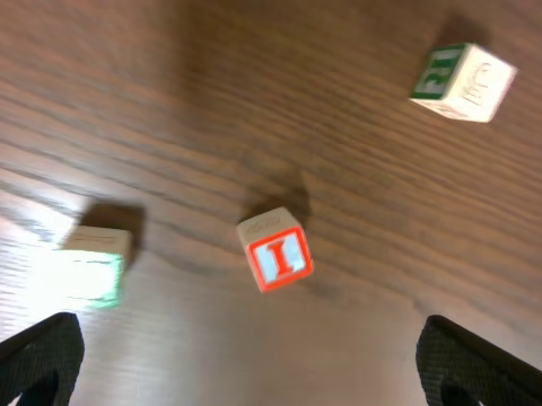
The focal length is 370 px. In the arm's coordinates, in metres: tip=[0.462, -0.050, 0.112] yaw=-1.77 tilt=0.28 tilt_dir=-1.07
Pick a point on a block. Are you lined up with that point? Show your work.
Block: at (463, 85)
Spot straight below the gripper: (199, 207)
Error right in the image ≈ 0.129 m
Error up in the image ≈ 0.068 m
Image right, in the arm's axes = (cos(yaw), sin(yaw)) = (cos(-1.77), sin(-1.77)) = (-0.198, -0.980)
Image up, in the arm's axes = (-sin(yaw), cos(yaw)) = (0.980, -0.198)
Move = error right × image right + error up × image up = 0.129 × (-0.198, -0.980) + 0.068 × (0.980, -0.198) = (0.041, -0.140) m
Target = tip + move = (0.462, -0.050) + (0.041, -0.140) = (0.503, -0.190) m
Distance to move = √(0.041² + (-0.140)²) = 0.146 m
Lined up (within 0.02 m)? 0.146 ≥ 0.02, so no
